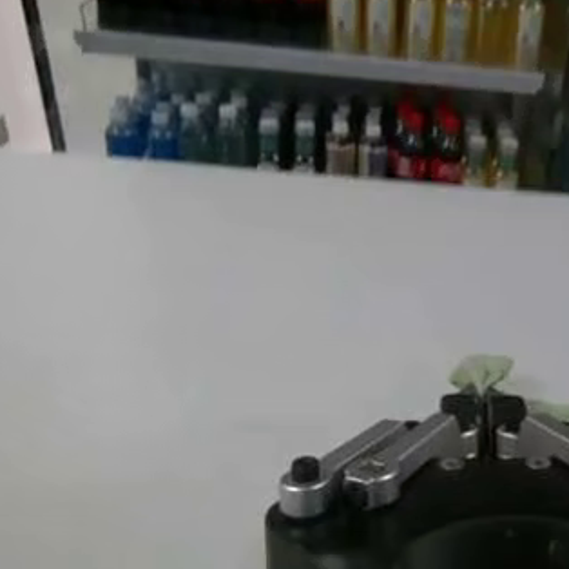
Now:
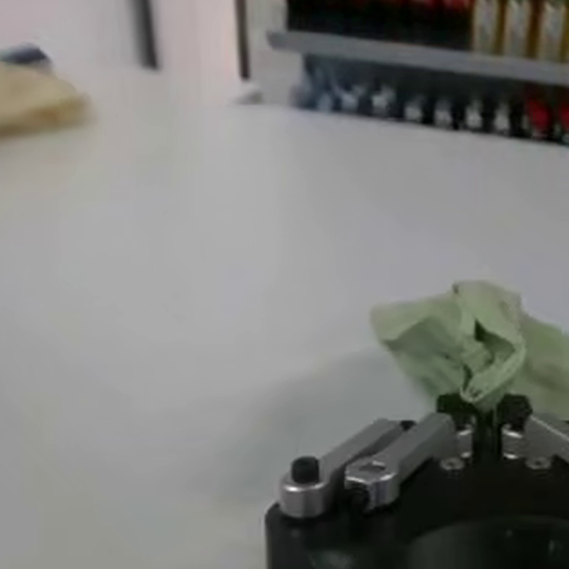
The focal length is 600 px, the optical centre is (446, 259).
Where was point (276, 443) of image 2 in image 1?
out of view
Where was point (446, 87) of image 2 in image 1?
[306, 92]
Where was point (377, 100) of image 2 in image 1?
[225, 110]
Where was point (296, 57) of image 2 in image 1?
[126, 60]
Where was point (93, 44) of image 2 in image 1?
out of view
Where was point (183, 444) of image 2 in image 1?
out of view
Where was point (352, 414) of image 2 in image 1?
out of view
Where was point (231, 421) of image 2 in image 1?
out of view
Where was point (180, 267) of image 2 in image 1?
out of view
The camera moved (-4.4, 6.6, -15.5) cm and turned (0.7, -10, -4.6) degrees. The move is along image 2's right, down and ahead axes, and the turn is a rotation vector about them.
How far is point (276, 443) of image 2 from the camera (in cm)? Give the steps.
Same point in image 1: out of view, so can't triangulate
Depth by eye: about 26.0 cm
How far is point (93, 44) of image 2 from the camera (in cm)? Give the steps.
Same point in image 1: out of view, so can't triangulate
Depth by eye: about 208.5 cm
